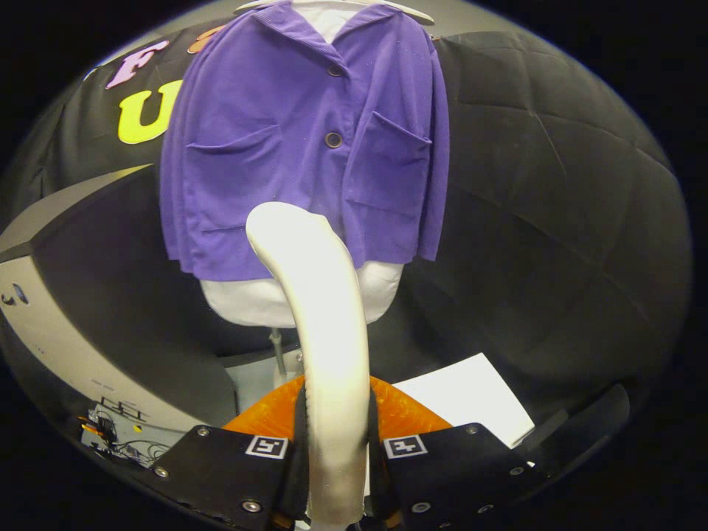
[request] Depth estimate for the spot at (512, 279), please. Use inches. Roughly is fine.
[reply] About 17in from the camera.
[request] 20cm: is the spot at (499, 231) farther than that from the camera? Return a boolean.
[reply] True
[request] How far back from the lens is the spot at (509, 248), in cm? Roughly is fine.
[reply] The depth is 43cm.
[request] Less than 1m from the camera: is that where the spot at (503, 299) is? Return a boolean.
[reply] True
